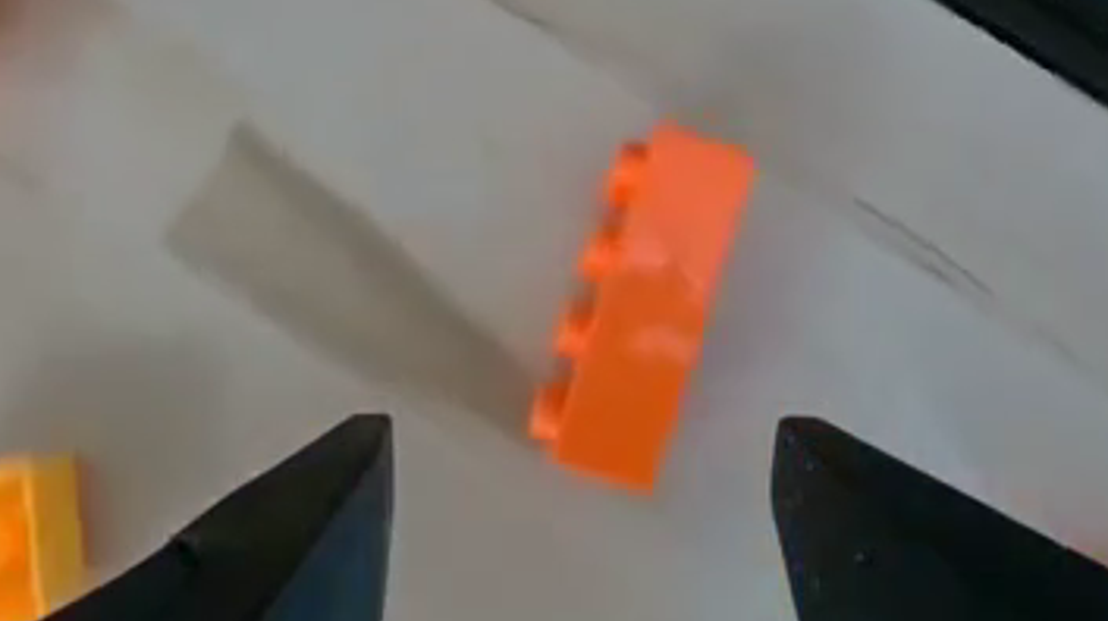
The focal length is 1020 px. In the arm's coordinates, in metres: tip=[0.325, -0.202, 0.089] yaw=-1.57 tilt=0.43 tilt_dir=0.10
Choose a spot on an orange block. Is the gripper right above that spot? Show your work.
Orange block: at (641, 305)
Going straight down, the gripper lands at: (586, 429)
Gap right in the picture ~ 0.010 m
Gap up in the picture ~ 0.022 m
Picture right, in the arm's axes = (cos(yaw), sin(yaw)) = (cos(-1.57), sin(-1.57)) = (0.001, -1.000)
Picture up, in the arm's axes = (-sin(yaw), cos(yaw)) = (1.000, 0.001)
Move = gap right * picture right + gap up * picture up = 0.010 * (0.001, -1.000) + 0.022 * (1.000, 0.001) = (0.022, -0.010) m
Target = tip + move = (0.325, -0.202) + (0.022, -0.010) = (0.347, -0.212) m
Length of the move = sqrt(0.022**2 + (-0.010)**2) = 0.024 m
Lined up (within 0.02 m)? 0.024 >= 0.02, so no
